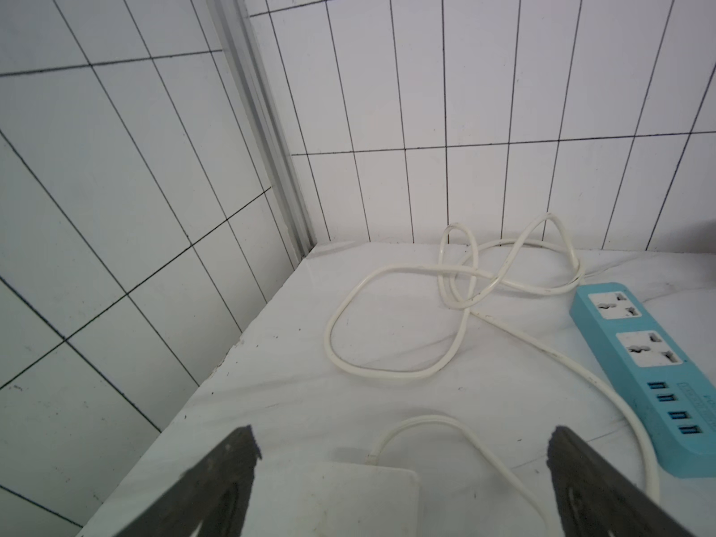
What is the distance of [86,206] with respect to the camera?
0.934 ft

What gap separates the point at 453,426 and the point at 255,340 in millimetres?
230

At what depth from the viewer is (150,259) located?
0.334m

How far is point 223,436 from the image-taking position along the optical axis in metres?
0.272

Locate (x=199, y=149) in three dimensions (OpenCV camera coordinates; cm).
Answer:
(-18.0, -13.0, 37.6)

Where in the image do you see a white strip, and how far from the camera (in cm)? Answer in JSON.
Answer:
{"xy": [369, 493], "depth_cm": 18.7}

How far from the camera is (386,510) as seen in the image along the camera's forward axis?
17.8 centimetres

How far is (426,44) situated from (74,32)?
313mm

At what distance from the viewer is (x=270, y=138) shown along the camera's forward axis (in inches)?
17.32

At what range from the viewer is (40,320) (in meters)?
0.263

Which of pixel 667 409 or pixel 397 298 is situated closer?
pixel 667 409

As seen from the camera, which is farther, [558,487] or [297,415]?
[297,415]

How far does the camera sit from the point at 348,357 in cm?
30.7

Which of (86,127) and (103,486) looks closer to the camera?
(86,127)

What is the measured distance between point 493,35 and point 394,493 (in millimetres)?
400

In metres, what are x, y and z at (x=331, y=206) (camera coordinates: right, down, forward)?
(-0.038, -0.094, 0.497)

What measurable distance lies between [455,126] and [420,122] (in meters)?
0.044

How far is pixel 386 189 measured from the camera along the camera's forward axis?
44.5 cm
